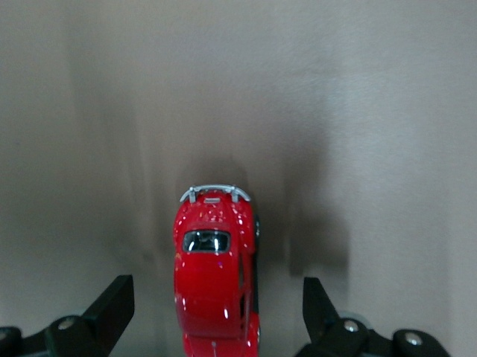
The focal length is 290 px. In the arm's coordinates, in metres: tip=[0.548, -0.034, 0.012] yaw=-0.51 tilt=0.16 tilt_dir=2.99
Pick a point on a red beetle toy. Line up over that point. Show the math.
Red beetle toy: pixel (215, 279)
Going straight down, the gripper lands at: (221, 284)
Gap right in the picture ≈ 0.004 m
Gap up in the picture ≈ 0.019 m
Picture right, in the arm's axes = (cos(yaw), sin(yaw)) = (cos(-0.51), sin(-0.51)) = (0.873, -0.488)
Picture up, in the arm's axes = (-sin(yaw), cos(yaw)) = (0.488, 0.873)
Move = gap right * picture right + gap up * picture up = 0.004 * (0.873, -0.488) + 0.019 * (0.488, 0.873) = (0.013, 0.015) m
Target = tip + move = (0.548, -0.034) + (0.013, 0.015) = (0.561, -0.019) m
Distance to move = sqrt(0.013^2 + 0.015^2) = 0.01985 m
Lined up before the move (within 0.02 m)? 0.01985 < 0.02, so yes
